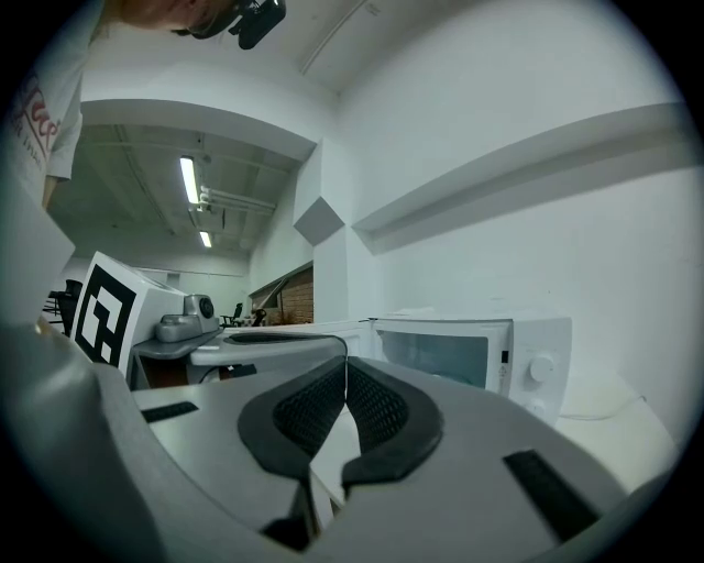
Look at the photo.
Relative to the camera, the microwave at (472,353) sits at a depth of 0.44 m.
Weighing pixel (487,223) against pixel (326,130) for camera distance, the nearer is pixel (487,223).
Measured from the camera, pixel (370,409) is 0.08 m away.
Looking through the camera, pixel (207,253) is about 4.56 m away.
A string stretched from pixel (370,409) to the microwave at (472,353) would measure 0.56 m.
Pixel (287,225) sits 2.05 m from the camera.
